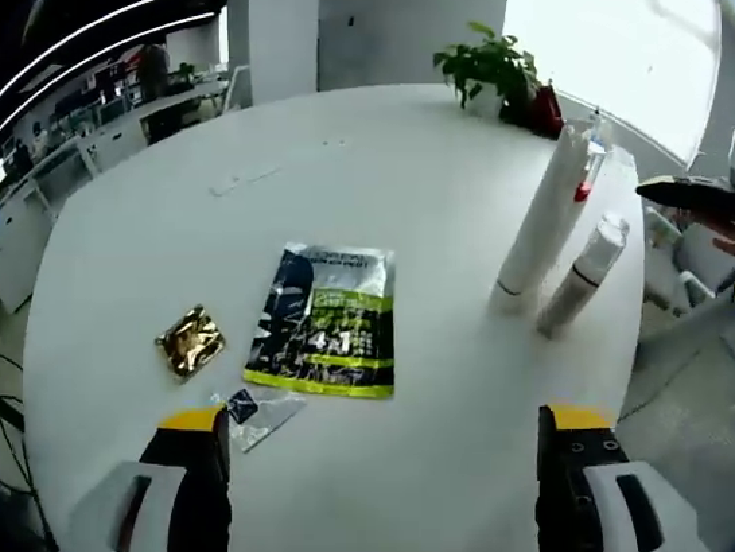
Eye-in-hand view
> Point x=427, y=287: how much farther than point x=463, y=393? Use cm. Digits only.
7.5
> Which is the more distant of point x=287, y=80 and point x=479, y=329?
point x=287, y=80
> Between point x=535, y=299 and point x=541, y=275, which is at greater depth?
point x=535, y=299
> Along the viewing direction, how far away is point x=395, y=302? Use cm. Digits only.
26.0
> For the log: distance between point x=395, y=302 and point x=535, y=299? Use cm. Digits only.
15.1
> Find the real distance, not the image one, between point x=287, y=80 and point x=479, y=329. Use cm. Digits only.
294.0
